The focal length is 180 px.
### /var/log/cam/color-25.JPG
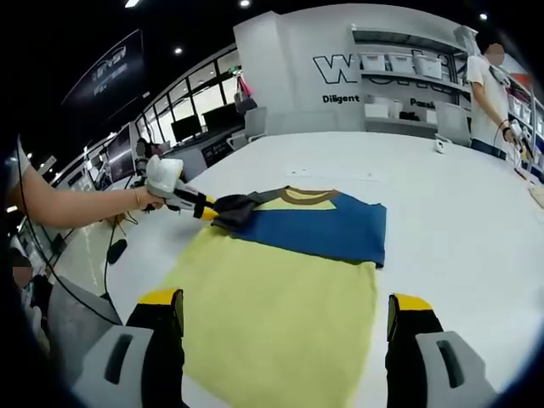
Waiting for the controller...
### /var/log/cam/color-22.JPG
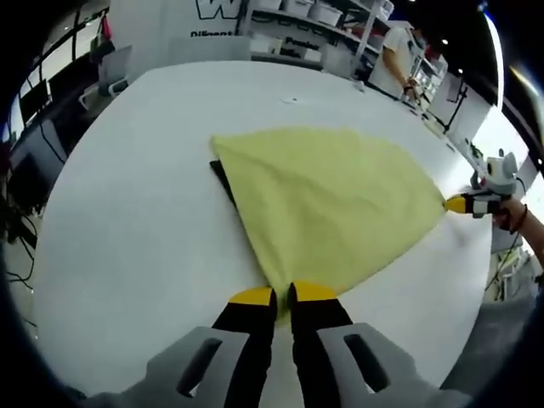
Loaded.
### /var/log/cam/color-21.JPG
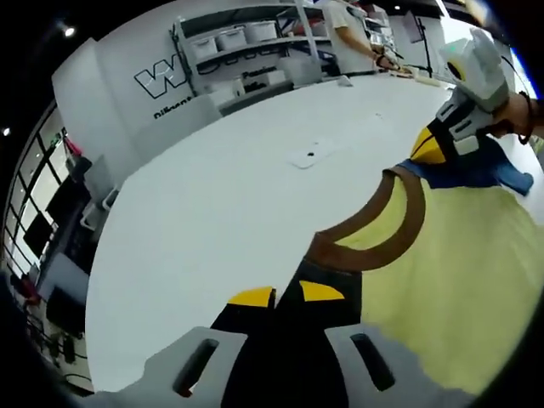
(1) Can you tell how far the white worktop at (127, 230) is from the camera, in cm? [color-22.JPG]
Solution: 12.2 centimeters
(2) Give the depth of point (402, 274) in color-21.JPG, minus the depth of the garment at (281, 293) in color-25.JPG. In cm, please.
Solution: -12.7 centimeters
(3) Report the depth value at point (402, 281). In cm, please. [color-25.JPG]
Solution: 19.2 centimeters
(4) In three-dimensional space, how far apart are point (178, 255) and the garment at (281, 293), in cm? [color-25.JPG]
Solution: 24.1 centimeters
